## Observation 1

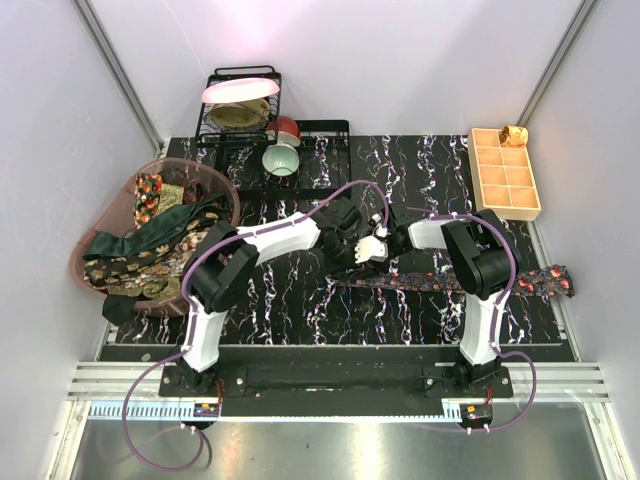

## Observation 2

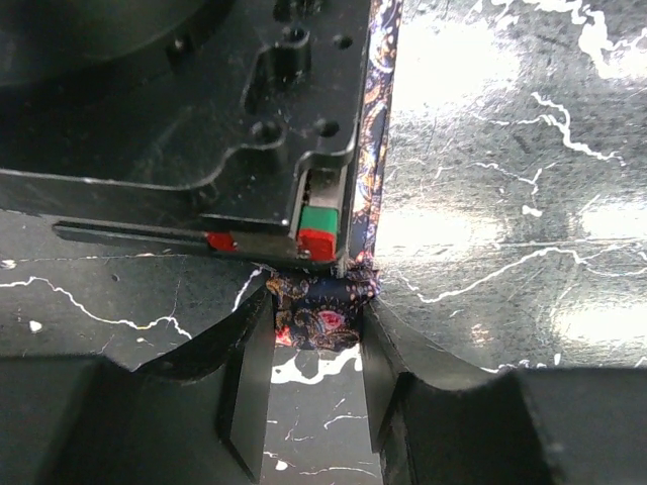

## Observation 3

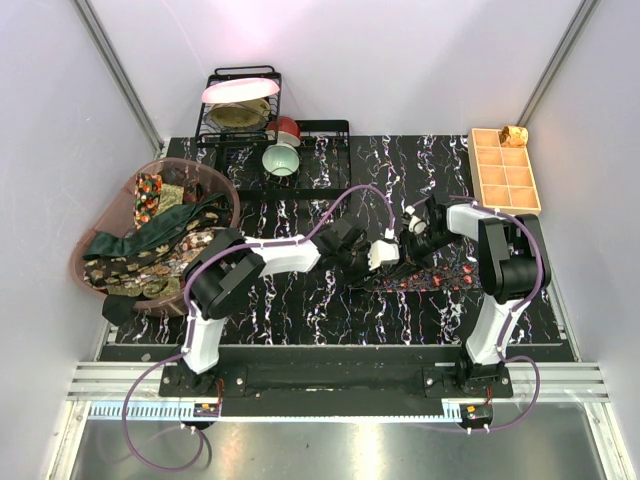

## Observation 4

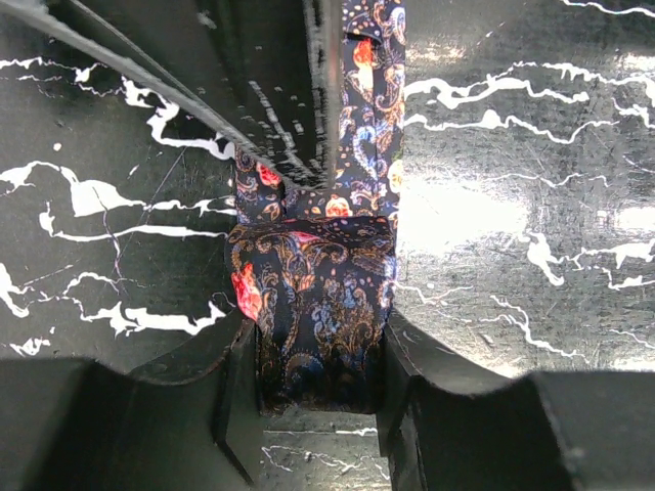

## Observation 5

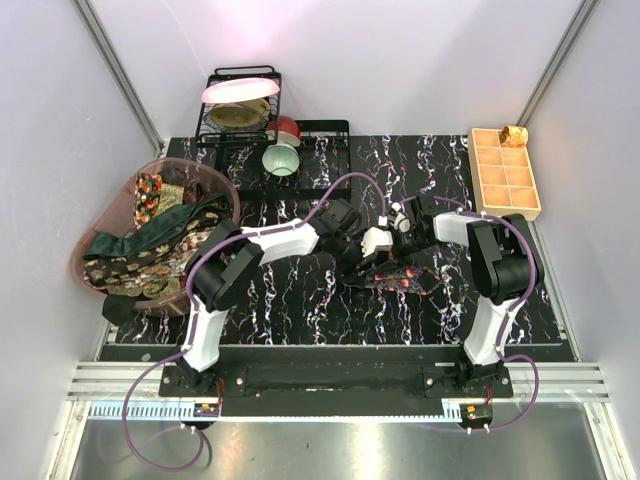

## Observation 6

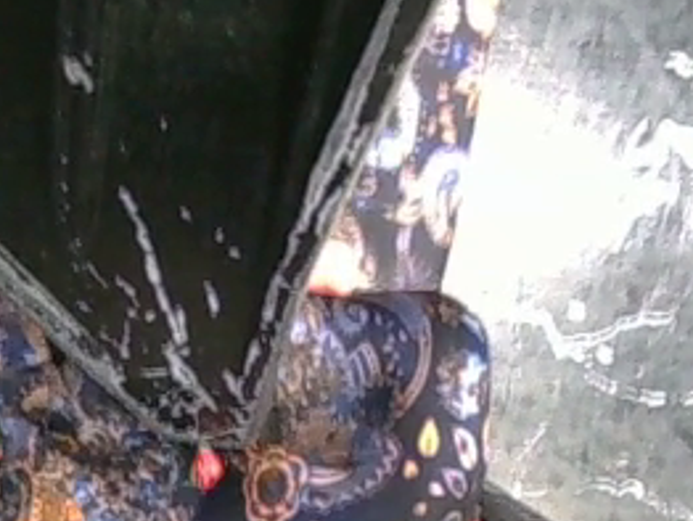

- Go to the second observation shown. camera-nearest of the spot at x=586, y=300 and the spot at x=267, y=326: The spot at x=267, y=326.
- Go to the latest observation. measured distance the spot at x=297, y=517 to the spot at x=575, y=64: 9 centimetres.
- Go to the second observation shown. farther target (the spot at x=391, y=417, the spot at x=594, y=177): The spot at x=594, y=177.
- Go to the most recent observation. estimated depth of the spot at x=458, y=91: 13 centimetres.
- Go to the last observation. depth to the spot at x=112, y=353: 10 centimetres.
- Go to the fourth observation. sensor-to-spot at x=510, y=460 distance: 3 centimetres.
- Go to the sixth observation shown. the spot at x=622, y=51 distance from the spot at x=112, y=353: 10 centimetres.
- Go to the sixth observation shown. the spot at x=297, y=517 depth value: 12 centimetres.
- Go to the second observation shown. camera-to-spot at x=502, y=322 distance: 17 centimetres.
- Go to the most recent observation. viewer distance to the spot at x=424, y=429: 12 centimetres.
